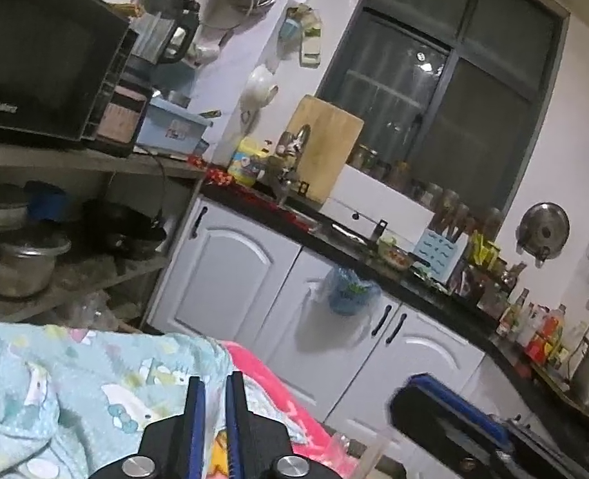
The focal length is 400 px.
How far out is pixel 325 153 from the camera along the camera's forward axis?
189.0cm

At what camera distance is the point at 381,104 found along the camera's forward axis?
204.8 cm

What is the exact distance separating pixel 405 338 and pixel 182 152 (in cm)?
102.5

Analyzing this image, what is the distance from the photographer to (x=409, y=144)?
2.010 m

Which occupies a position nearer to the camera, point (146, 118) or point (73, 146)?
point (73, 146)

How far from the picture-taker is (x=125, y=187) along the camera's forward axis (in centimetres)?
145.3

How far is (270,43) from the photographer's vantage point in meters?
1.673

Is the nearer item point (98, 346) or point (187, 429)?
point (187, 429)

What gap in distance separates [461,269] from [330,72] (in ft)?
3.826

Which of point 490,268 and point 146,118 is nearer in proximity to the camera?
point 146,118

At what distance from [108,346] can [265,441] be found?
20.10 inches

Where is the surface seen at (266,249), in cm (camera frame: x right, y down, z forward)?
(-10.0, 3.4, 142.4)

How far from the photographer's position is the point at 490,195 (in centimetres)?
191.6

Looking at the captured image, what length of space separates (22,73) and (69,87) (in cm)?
11.4

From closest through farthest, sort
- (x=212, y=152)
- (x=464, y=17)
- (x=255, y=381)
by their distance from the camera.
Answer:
1. (x=255, y=381)
2. (x=212, y=152)
3. (x=464, y=17)

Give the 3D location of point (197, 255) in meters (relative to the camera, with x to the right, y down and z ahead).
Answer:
(-0.362, 0.058, 1.462)

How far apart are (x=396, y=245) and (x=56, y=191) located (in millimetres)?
1485

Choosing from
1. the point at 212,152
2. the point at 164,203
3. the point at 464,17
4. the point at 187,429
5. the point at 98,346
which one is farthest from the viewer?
the point at 464,17

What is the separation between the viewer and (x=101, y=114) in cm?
73.8

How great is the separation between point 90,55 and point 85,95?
0.080 m

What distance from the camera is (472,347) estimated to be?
1366 mm

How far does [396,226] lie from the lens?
1906 millimetres

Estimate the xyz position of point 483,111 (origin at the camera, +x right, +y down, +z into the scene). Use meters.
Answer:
(1.054, -0.712, 1.925)
